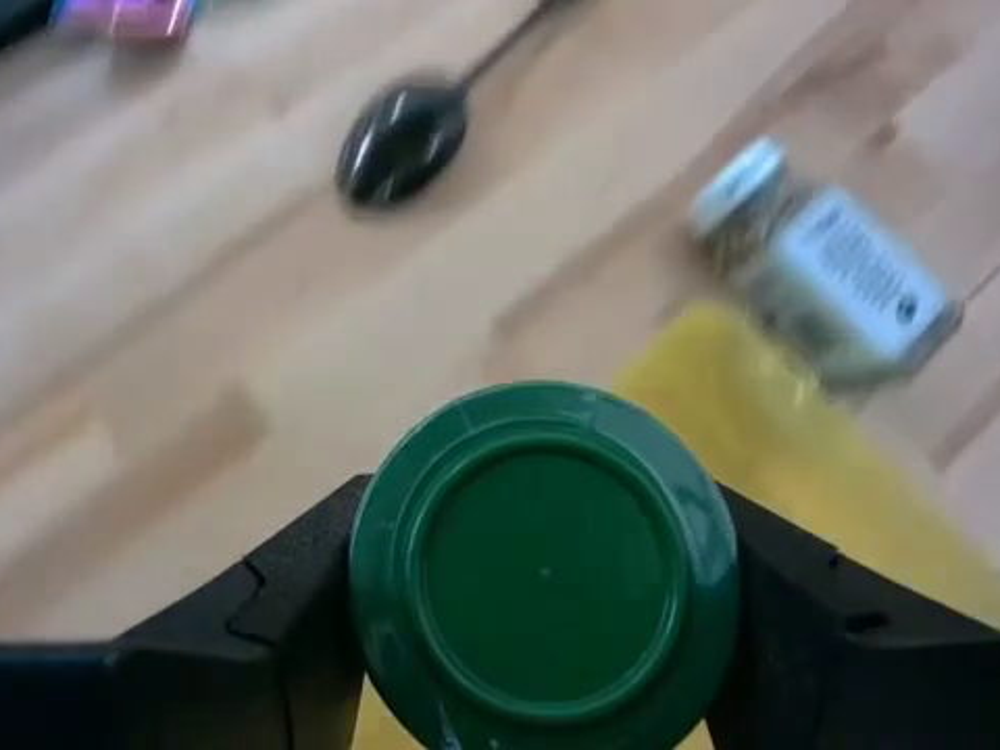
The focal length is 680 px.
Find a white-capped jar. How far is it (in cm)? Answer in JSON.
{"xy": [842, 292], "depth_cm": 25.9}
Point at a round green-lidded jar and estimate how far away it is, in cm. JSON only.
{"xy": [544, 544], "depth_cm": 7.4}
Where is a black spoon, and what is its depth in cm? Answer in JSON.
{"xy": [407, 136], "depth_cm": 28.8}
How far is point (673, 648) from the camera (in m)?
0.072
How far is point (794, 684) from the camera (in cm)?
6.4
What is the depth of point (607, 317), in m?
0.294
